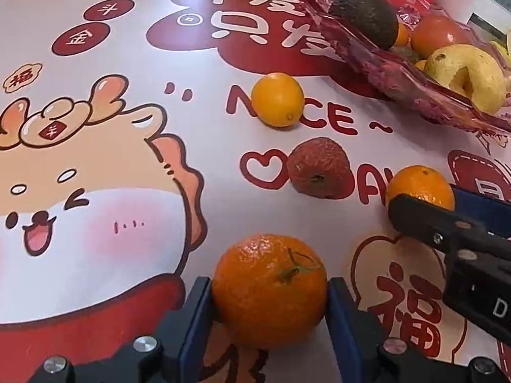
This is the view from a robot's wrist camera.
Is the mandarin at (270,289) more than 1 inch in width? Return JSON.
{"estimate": true}
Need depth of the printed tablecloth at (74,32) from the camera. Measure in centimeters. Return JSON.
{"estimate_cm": 22.0}
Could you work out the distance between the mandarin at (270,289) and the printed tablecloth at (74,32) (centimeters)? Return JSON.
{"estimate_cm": 29.2}
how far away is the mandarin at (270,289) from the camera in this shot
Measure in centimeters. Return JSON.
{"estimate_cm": 9.9}
